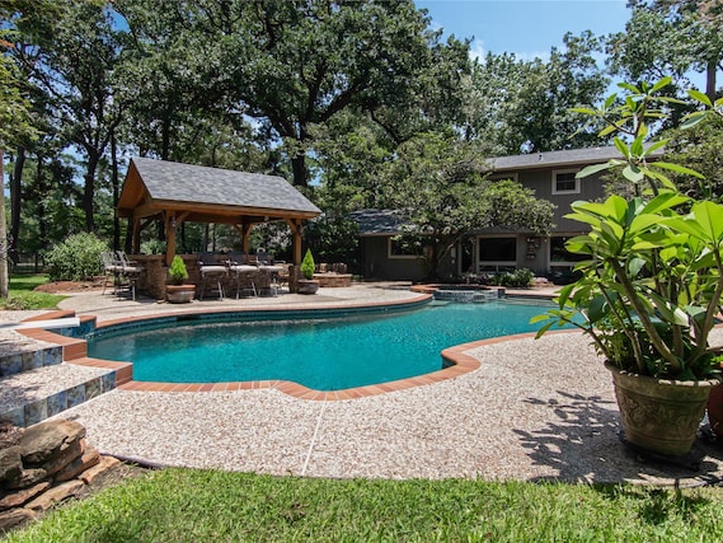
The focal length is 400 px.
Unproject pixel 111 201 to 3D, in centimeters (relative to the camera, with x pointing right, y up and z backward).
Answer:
(-2369, 661, -3699)

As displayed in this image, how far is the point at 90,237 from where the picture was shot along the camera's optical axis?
52.2 ft

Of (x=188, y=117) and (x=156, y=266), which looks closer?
(x=156, y=266)

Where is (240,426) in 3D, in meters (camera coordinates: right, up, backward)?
(-0.98, -1.25, -3.20)

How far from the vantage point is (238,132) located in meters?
23.1

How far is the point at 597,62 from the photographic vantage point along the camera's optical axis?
91.7 feet

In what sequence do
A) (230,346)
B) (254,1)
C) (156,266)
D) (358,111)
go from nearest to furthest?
(230,346), (156,266), (254,1), (358,111)

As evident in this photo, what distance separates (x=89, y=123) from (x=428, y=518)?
26.2m

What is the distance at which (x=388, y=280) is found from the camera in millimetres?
20061

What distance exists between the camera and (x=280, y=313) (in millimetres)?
9750

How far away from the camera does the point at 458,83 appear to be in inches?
821

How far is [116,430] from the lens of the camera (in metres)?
3.09

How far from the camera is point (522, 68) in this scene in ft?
99.7

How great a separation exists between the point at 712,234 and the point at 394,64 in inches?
785

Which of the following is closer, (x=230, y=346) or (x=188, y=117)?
(x=230, y=346)

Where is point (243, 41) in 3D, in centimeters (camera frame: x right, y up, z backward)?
(-547, 1060, -1831)

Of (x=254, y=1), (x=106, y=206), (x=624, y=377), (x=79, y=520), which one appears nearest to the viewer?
(x=79, y=520)

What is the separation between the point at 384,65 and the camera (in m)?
19.5

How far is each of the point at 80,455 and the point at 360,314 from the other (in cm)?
794

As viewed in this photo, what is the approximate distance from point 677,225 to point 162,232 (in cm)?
3076

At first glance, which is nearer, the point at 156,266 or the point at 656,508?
the point at 656,508

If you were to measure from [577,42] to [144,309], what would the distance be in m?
31.3

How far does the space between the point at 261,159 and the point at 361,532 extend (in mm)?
26201
